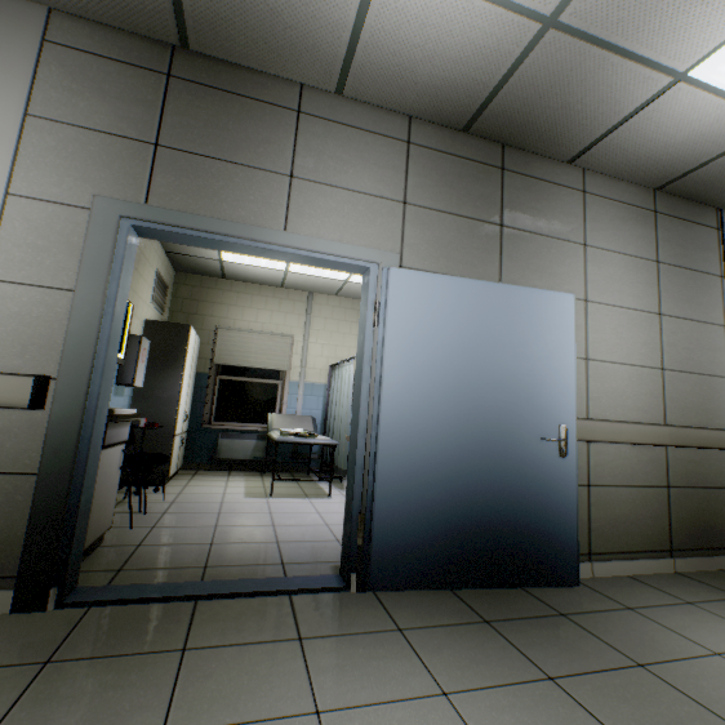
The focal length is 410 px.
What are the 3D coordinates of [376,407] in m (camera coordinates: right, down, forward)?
(0.09, 0.28, 2.69)

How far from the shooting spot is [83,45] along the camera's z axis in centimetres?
249

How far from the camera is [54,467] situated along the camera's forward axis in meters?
2.23

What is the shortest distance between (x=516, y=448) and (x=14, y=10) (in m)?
4.01

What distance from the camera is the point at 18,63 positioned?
2.37 meters

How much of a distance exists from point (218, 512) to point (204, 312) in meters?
4.06

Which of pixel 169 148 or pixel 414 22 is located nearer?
pixel 414 22

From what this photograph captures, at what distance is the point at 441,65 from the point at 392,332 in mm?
1735

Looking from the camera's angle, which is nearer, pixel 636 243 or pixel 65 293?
pixel 65 293

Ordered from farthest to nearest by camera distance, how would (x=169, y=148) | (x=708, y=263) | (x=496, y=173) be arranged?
(x=708, y=263) > (x=496, y=173) > (x=169, y=148)

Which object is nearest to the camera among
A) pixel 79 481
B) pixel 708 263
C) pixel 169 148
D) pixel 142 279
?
pixel 79 481

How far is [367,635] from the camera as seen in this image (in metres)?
2.06

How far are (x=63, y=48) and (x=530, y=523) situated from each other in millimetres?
4113

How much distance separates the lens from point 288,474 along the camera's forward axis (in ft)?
23.5

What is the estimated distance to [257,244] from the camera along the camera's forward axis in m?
2.64

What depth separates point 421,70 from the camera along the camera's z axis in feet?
8.54

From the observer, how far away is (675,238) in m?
3.66

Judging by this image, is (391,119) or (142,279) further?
(142,279)

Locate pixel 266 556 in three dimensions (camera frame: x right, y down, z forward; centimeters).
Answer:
(-69, 140, 309)

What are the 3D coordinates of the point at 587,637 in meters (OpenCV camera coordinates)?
(1.17, 1.42, 2.13)

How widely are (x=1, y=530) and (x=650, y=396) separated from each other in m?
4.41

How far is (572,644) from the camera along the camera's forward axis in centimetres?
206

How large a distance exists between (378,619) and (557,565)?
131 centimetres
